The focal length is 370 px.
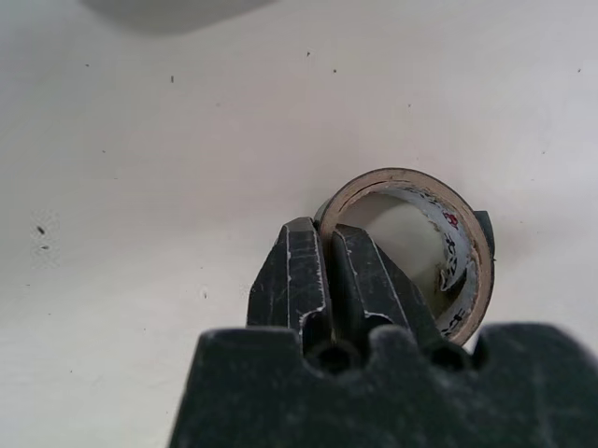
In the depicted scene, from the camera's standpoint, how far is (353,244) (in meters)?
0.102

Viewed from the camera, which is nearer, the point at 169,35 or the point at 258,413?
the point at 258,413

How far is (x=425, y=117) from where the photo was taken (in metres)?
0.113

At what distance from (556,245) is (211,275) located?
0.105 metres

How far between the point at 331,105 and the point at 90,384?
114 mm

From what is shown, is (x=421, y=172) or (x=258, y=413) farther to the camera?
(x=421, y=172)

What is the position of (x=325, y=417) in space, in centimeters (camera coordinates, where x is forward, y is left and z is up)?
(4.5, -0.4, -2.4)

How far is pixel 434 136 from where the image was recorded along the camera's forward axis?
0.367 ft

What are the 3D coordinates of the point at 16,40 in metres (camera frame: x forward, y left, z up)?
(0.114, 0.087, 0.057)

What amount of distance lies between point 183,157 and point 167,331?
2.13 inches

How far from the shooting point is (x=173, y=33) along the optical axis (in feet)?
0.372

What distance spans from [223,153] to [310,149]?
2.7cm

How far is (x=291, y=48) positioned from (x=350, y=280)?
7.7 cm

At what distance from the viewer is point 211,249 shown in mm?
113

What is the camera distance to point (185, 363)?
0.112 meters

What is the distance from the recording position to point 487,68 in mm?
114

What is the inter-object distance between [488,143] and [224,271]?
89 mm

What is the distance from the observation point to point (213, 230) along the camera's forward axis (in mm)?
113

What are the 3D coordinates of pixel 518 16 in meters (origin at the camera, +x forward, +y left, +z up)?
(0.115, -0.070, 0.065)

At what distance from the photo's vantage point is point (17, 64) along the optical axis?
4.49 inches

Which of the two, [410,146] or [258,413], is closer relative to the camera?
[258,413]
